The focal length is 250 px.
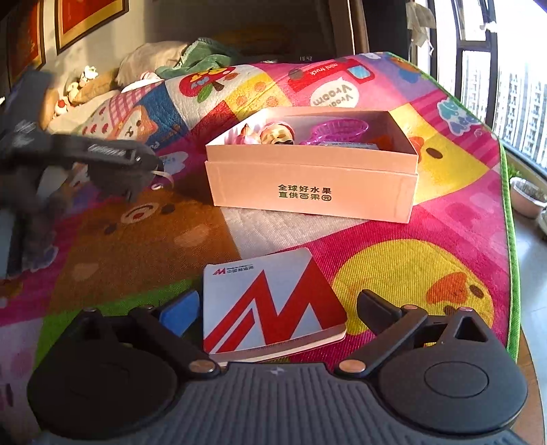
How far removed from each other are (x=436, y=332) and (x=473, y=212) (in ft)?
0.77

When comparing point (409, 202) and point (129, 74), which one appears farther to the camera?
point (129, 74)

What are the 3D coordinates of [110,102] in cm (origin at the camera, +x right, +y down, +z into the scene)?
(-50.0, -38.7, 57.3)

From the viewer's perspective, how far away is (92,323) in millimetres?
70

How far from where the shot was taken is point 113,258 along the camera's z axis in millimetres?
215

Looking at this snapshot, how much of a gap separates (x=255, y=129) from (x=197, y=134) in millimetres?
192

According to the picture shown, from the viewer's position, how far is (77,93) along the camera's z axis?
3.294 ft

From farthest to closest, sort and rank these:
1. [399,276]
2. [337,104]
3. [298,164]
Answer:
[337,104]
[298,164]
[399,276]

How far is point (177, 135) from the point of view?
49.1 cm

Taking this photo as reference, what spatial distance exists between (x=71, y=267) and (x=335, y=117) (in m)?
0.40

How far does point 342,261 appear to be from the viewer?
0.19 m

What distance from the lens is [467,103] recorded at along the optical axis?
207.2 cm

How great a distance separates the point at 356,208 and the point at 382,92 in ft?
1.02

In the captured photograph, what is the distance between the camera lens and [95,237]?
0.810 ft

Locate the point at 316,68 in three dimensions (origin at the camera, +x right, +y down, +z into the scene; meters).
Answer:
(0.075, -0.307, 0.409)

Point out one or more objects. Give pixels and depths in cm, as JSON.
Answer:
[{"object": "box", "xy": [313, 186], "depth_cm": 22.7}, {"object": "small notepad", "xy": [269, 304], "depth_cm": 14.8}, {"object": "play mat", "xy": [392, 259], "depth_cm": 18.9}]

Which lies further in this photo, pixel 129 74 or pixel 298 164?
pixel 129 74

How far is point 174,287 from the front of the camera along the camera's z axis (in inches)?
7.18
